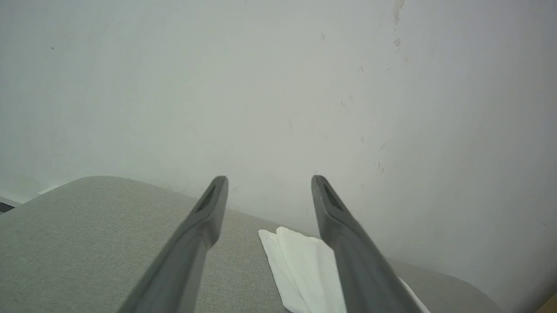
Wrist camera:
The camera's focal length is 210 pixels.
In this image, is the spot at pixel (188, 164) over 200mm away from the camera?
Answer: yes
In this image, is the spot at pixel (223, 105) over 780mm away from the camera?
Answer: no
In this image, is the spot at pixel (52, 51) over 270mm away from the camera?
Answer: yes
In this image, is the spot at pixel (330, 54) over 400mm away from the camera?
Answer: yes
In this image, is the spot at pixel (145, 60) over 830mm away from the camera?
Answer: no
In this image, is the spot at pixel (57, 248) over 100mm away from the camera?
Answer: yes
